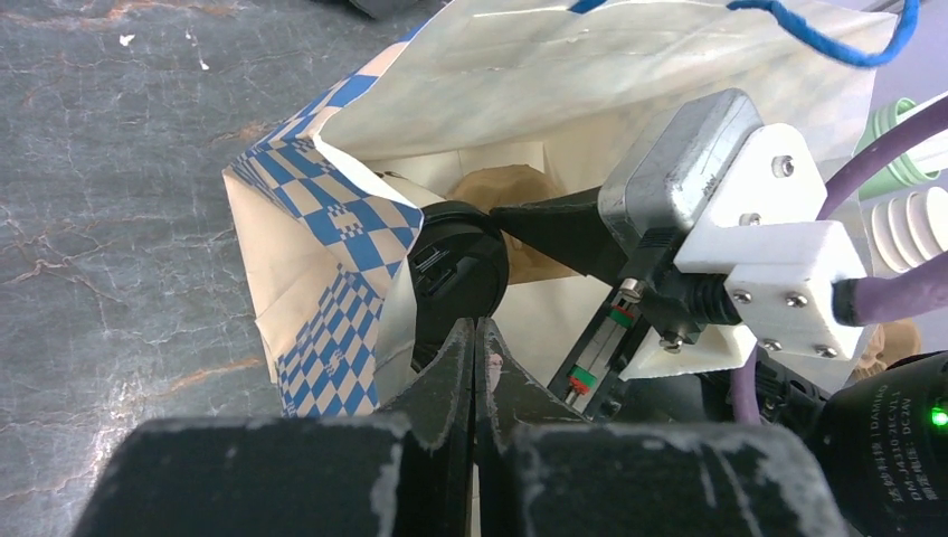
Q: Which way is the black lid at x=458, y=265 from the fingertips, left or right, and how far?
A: Left by 1.0 cm
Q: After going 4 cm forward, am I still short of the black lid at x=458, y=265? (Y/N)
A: Y
